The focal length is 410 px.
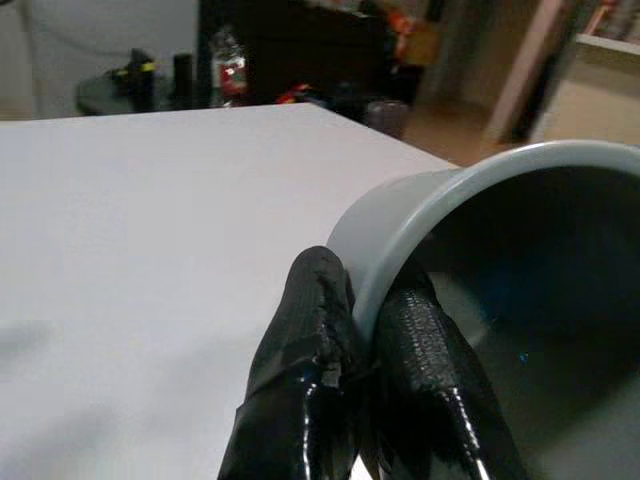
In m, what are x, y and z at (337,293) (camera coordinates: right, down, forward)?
(0.003, 0.010, 0.069)

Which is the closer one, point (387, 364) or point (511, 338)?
point (387, 364)

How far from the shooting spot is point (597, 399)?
0.358 ft

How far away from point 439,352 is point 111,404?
20.1cm

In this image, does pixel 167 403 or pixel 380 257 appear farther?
pixel 167 403

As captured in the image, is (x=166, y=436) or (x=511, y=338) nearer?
(x=511, y=338)

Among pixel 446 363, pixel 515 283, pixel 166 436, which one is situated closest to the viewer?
pixel 446 363

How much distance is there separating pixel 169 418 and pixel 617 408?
7.38 inches

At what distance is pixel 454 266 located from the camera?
0.143m

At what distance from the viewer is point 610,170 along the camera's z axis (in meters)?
0.072

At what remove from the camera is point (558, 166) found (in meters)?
0.071

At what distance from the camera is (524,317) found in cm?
13.5

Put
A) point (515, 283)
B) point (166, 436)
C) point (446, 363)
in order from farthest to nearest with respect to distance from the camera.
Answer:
point (166, 436), point (515, 283), point (446, 363)

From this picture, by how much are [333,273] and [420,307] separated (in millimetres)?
16

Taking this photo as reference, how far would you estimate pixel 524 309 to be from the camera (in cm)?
13.4

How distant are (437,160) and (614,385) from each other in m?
0.634

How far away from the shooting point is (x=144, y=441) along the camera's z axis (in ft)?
0.630

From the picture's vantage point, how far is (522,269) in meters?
0.134

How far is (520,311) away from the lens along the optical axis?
135 mm

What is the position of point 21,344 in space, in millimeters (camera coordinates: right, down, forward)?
(-165, 60, 225)

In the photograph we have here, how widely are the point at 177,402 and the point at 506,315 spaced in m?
0.167

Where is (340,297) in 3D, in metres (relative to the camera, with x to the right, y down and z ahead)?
(0.003, 0.010, 0.069)
